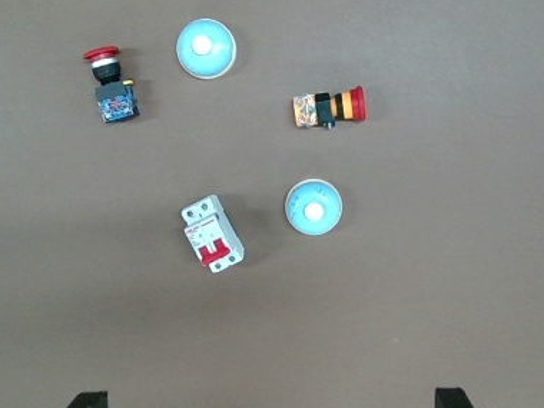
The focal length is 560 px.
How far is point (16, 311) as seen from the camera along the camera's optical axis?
676mm

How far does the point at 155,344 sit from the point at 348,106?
0.359 metres

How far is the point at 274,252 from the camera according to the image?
647 millimetres

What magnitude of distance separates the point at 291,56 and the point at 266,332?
0.321 meters

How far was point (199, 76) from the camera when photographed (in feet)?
1.989

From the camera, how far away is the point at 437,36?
0.600 m

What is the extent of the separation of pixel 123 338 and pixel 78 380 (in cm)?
7.9

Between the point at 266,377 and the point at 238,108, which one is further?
the point at 266,377

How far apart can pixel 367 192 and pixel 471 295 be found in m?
0.175

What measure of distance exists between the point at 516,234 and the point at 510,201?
40 mm

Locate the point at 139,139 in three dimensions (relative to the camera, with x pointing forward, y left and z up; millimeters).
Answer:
(637, 149, 73)

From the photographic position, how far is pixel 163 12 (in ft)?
2.018

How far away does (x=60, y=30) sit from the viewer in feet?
2.049

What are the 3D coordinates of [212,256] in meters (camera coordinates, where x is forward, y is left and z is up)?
(0.584, 0.061, -0.055)

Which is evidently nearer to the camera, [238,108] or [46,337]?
[238,108]

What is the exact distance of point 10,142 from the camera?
25.44 inches

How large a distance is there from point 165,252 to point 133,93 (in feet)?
0.603

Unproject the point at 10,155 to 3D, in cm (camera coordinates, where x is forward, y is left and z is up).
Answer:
(64.8, 29.7, 5.6)

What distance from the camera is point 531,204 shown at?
2.034ft

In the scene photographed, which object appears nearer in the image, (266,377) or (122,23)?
(122,23)

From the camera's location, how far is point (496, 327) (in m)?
0.644
